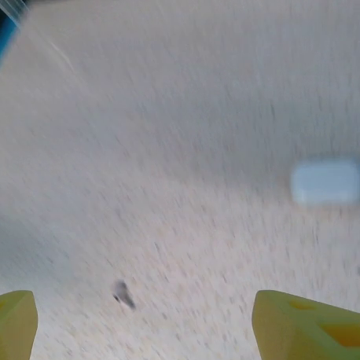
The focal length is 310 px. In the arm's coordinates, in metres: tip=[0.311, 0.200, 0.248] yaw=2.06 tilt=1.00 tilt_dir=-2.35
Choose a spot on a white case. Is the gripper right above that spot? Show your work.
White case: at (327, 182)
Spot straight below the gripper: (251, 333)
Gap right in the picture ~ 0.089 m
Gap up in the picture ~ 0.120 m
Picture right, in the arm's axes = (cos(yaw), sin(yaw)) = (cos(2.06), sin(2.06)) = (-0.470, 0.883)
Picture up, in the arm's axes = (-sin(yaw), cos(yaw)) = (-0.883, -0.470)
Move = gap right * picture right + gap up * picture up = 0.089 * (-0.470, 0.883) + 0.120 * (-0.883, -0.470) = (-0.148, 0.022) m
New position = tip + move = (0.311, 0.200) + (-0.148, 0.022) = (0.163, 0.222) m
Length of the move = sqrt((-0.148)**2 + 0.022**2) = 0.150 m
Lined up (within 0.02 m)? 0.150 >= 0.02, so no
